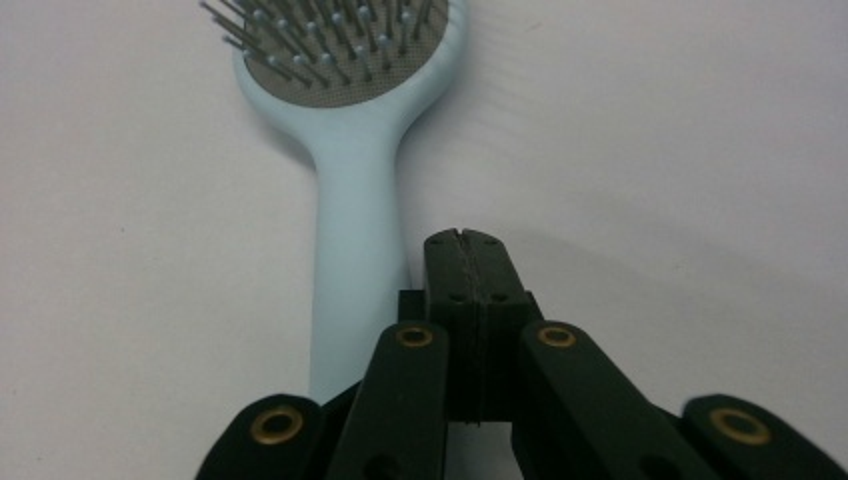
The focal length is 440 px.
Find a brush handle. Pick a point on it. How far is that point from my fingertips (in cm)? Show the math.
Where the fingertips would meet: at (457, 264), depth ≈ 11.2 cm
Brush handle: at (361, 257), depth ≈ 9.4 cm
Ahead = object depth − fingertip depth = 9.4 − 11.2 = -1.8 cm
Right of the fingertips ≈ -2.2 cm
Down from the fingertips ≈ -0.3 cm
Distance = √(ahead² + right² + down²) = √((-1.8)² + (-2.2)² + (-0.3)²) = 2.9 cm
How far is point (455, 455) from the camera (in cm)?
8.9
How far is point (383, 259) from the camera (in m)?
0.095
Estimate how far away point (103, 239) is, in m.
0.131
